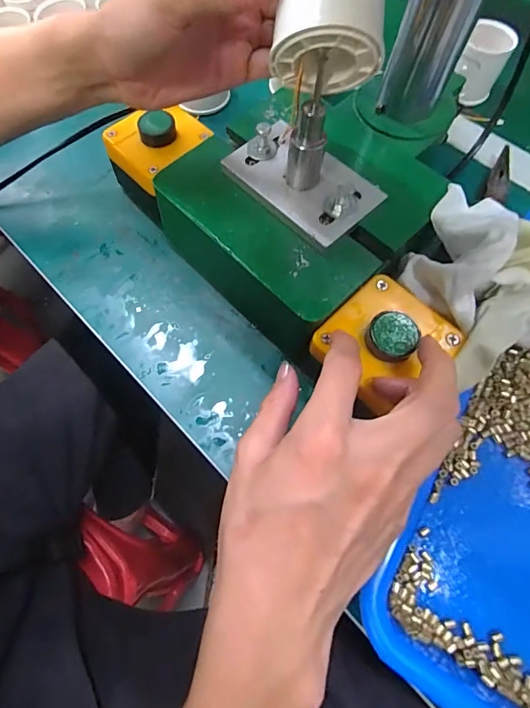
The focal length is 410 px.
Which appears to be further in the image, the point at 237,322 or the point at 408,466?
the point at 237,322

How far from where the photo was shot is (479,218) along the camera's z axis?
0.263m

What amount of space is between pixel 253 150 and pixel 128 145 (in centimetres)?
10.1

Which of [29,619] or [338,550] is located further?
[29,619]

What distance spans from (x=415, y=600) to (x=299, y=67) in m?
0.296

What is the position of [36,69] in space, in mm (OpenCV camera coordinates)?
(-140, -175, 223)

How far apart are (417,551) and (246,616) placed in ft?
0.412

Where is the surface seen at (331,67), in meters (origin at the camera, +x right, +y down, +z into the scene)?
(0.034, -0.151, 0.207)

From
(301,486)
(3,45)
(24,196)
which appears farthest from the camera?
(24,196)

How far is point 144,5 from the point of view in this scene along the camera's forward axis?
7.29 inches

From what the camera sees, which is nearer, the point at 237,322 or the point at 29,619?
the point at 237,322

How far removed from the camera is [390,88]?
300 millimetres

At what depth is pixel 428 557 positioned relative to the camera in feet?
0.858

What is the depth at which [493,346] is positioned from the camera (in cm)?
24.1

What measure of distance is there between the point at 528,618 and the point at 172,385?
0.245 meters

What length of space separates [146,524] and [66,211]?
59.5cm

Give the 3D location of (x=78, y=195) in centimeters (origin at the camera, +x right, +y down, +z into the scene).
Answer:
(-17.2, -14.7, 34.9)

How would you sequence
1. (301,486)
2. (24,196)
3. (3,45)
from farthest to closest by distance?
(24,196)
(3,45)
(301,486)

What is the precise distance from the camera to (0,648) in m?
0.326

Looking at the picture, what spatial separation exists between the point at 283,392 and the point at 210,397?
7.1 cm

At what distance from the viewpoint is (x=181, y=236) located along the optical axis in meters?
0.331

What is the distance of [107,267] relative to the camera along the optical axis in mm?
323

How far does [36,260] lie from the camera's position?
31.9cm
